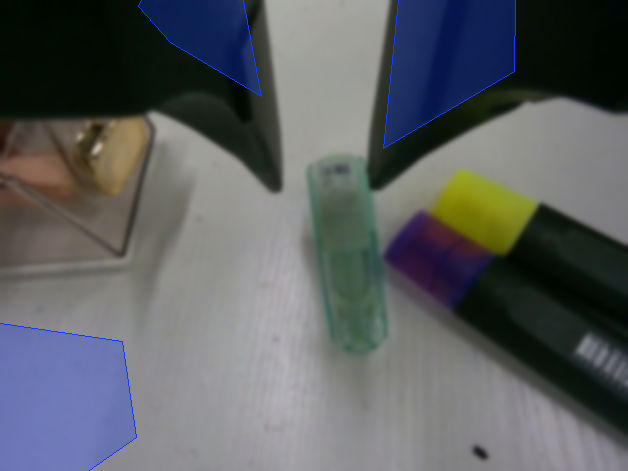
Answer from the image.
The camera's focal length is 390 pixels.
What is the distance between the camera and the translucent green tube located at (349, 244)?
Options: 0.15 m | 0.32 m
0.15 m
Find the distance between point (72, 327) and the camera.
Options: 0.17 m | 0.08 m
0.17 m
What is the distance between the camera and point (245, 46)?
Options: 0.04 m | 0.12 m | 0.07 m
0.07 m
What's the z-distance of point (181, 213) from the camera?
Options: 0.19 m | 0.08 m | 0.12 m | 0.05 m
0.19 m
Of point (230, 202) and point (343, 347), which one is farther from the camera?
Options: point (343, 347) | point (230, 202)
point (230, 202)
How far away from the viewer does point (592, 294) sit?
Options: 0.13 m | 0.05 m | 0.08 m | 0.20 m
0.13 m
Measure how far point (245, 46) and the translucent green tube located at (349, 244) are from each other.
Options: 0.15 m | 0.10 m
0.10 m
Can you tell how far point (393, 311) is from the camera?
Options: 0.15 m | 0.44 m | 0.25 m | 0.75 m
0.15 m
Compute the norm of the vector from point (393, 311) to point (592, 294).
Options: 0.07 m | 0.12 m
0.07 m
